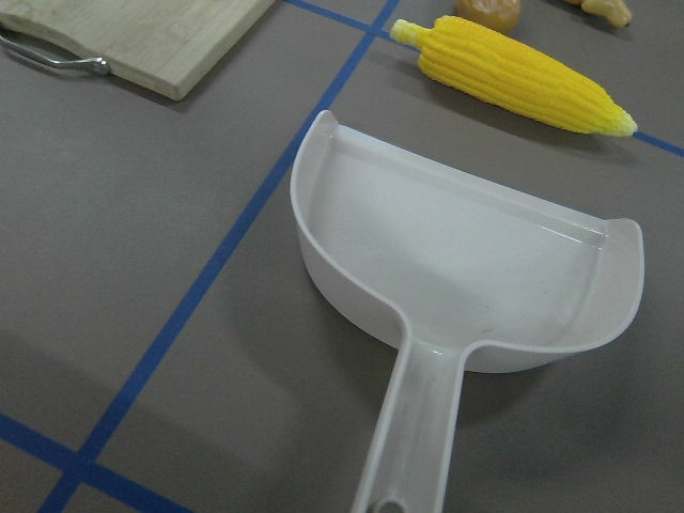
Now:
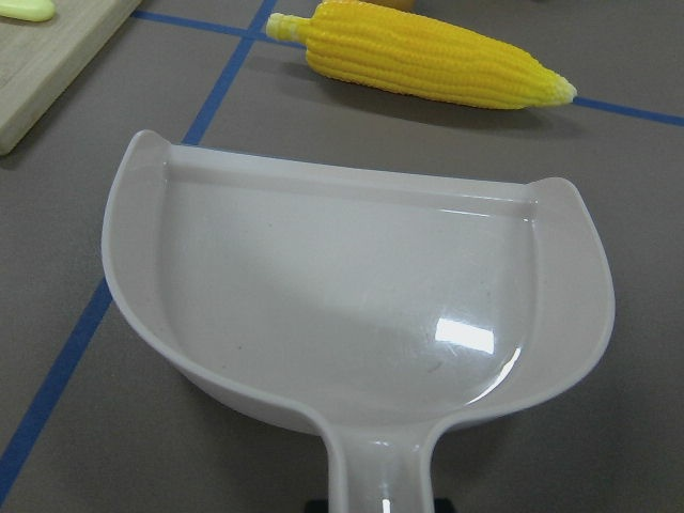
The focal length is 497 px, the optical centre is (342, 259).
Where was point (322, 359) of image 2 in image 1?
[399, 296]
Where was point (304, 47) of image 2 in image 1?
[418, 51]
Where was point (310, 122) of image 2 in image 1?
[412, 114]
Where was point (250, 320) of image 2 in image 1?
[351, 257]
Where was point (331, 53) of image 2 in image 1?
[441, 62]
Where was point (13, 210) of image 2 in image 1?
[184, 143]
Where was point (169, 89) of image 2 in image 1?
[305, 67]
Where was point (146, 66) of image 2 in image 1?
[288, 45]
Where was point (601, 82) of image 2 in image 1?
[661, 122]
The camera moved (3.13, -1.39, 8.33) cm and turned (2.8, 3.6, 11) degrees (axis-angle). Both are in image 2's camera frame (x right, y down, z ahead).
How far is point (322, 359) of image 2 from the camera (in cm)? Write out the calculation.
Same point in image 1: (399, 296)
Lens distortion: small
Without the rotation = (399, 296) rotated by (-2.8, -3.6, -11) degrees = (376, 312)
Parallax in x = 376 − 322 = 54 px
Pixels from centre = 376 − 342 = 34 px
Depth = (focal length × move right − pixels from centre × move ahead) / parallax = (497 × 3.13 − 34 × 8.33) / 54 = (1555.61 − 283.22) / 54 = 1272.39 / 54 = 23.6 cm
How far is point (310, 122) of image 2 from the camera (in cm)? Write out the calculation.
Same point in image 1: (412, 114)
Lens distortion: small
Without the rotation = (412, 114) rotated by (-2.8, -3.6, -11) degrees = (354, 133)
Parallax in x = 354 − 310 = 44 px
Pixels from centre = 354 − 342 = 12 px
Depth = (focal length × move right − pixels from centre × move ahead) / parallax = (497 × 3.13 − 12 × 8.33) / 44 = (1555.61 − 99.96) / 44 = 1455.65 / 44 = 33.1 cm
